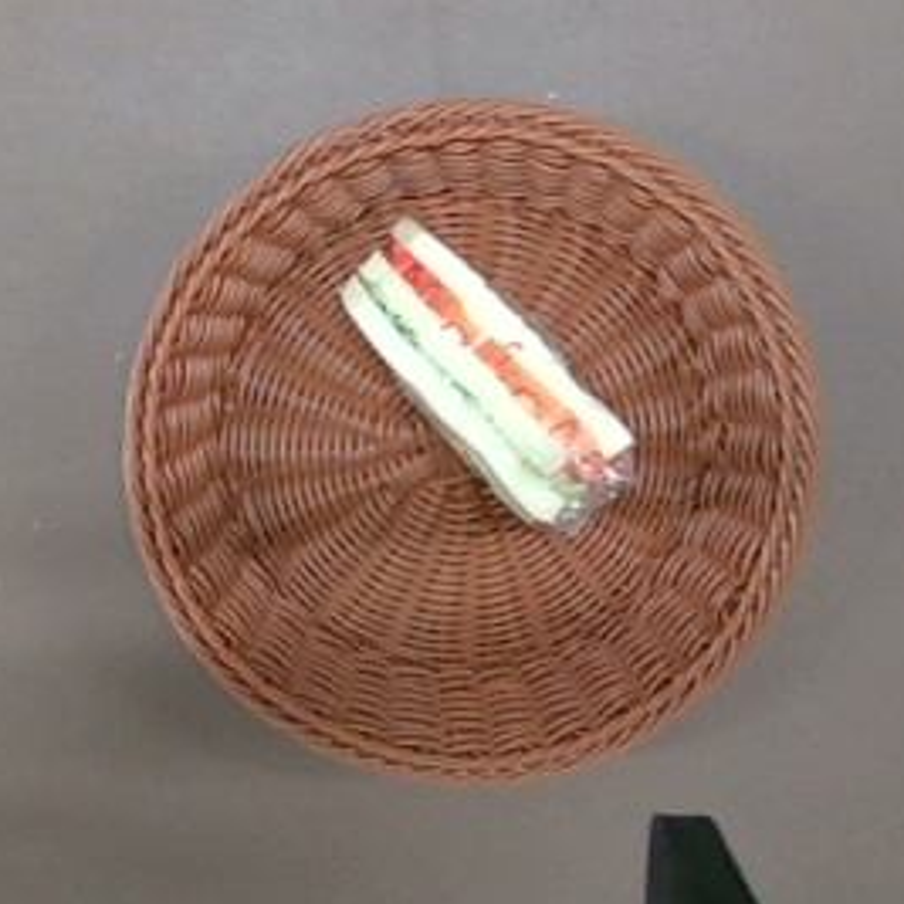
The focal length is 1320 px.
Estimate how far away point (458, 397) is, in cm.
51.9
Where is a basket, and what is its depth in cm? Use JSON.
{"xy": [292, 567], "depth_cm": 60.4}
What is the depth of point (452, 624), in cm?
60.9
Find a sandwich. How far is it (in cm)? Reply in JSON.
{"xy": [489, 370], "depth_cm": 51.5}
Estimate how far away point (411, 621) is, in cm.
60.7
